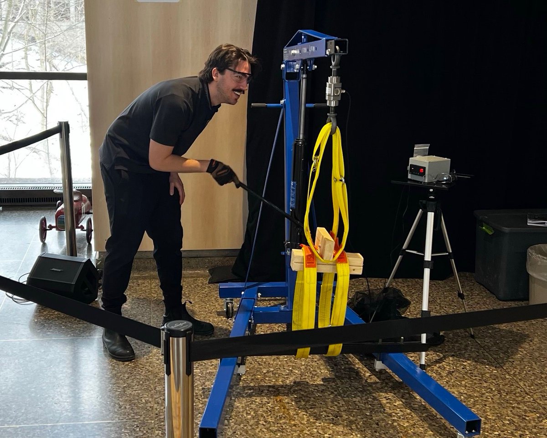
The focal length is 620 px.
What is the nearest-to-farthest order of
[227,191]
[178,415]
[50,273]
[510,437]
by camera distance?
[178,415]
[510,437]
[50,273]
[227,191]

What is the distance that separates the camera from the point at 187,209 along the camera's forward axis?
4051 mm

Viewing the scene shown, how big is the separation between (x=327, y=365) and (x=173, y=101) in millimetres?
1363

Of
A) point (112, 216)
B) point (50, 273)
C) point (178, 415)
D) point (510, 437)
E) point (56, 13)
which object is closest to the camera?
point (178, 415)

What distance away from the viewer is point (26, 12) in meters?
4.89

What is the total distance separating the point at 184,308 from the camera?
125 inches

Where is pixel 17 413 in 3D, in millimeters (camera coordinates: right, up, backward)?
(-980, -743, -2359)

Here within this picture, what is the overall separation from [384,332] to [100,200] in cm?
274

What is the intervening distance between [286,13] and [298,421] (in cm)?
231

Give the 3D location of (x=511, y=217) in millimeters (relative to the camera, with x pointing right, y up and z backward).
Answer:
(1414, 9, -3664)

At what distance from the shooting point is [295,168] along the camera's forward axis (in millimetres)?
2799

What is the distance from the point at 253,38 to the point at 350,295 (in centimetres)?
164

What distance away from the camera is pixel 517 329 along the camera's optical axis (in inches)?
128

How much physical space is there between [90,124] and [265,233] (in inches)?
50.5

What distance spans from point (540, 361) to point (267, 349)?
1.86 m

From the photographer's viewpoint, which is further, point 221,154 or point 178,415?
point 221,154

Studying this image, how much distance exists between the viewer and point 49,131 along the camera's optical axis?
11.0 feet

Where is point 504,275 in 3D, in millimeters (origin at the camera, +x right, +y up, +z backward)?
(1347, -328, -3592)

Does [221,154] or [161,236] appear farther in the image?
[221,154]

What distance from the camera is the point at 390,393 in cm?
259

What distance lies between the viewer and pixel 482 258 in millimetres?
3807

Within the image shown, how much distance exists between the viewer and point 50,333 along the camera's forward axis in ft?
10.1

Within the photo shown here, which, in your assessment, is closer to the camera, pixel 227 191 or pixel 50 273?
pixel 50 273
